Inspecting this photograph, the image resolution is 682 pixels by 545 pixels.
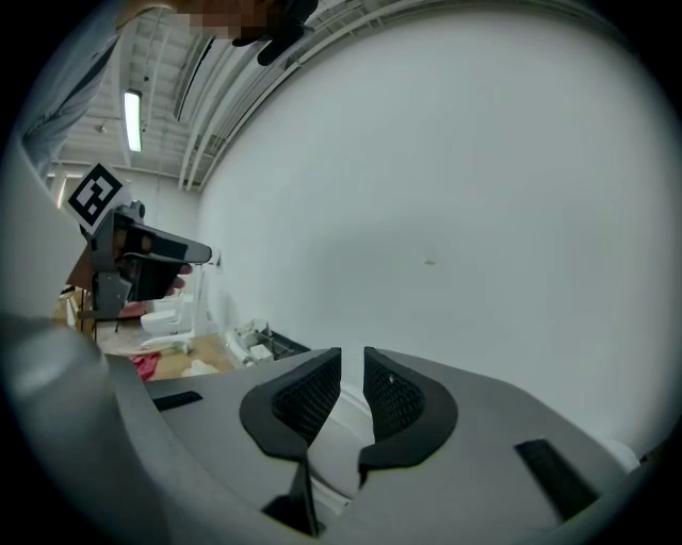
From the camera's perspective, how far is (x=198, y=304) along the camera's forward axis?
896 mm

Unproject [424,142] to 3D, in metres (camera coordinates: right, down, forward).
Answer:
(0.215, -0.355, 0.345)

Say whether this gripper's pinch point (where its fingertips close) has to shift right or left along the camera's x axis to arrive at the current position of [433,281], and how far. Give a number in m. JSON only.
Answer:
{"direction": "right", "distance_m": 0.207}

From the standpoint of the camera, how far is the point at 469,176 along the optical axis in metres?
0.291

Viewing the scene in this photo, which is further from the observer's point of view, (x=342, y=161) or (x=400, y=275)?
(x=342, y=161)

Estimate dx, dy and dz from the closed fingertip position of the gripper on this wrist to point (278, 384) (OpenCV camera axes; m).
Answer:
(-0.024, 0.000, -0.045)

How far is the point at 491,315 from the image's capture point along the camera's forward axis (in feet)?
0.872

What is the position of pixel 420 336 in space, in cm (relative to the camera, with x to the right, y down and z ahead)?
(17.9, 15.9, 35.3)

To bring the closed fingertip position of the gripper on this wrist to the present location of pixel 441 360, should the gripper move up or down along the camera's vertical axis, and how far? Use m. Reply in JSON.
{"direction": "down", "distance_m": 0.158}

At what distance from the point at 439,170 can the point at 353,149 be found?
30.6 cm

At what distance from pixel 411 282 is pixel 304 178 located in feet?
1.933

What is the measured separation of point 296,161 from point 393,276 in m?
0.683

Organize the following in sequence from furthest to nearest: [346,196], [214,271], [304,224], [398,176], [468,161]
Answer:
1. [214,271]
2. [304,224]
3. [346,196]
4. [398,176]
5. [468,161]

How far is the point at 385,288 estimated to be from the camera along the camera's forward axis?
412 mm

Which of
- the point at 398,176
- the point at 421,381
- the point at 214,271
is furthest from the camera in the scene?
the point at 214,271

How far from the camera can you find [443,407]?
4.5 cm

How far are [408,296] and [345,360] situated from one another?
0.952 ft

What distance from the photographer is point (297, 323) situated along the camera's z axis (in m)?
0.614

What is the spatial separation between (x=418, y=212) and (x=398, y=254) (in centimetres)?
11.8

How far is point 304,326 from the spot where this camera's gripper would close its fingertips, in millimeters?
534

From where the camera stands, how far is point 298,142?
0.654 metres

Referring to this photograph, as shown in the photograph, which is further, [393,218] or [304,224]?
[304,224]

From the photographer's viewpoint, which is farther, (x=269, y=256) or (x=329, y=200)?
(x=269, y=256)

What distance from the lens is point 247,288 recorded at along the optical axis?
88.6 centimetres

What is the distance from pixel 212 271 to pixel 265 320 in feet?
3.857

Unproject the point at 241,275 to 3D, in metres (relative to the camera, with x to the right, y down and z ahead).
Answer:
(-0.688, 0.026, 0.944)

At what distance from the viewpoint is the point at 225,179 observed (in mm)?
1329
